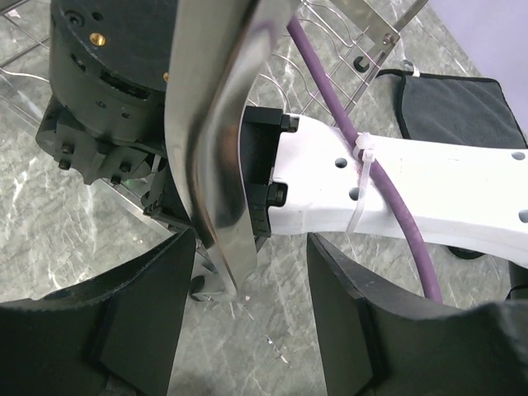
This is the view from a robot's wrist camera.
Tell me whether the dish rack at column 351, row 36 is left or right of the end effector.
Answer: right
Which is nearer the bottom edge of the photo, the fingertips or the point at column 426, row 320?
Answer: the point at column 426, row 320
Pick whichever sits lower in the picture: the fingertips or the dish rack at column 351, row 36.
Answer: the fingertips
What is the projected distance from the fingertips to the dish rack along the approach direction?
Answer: 41.2 centimeters
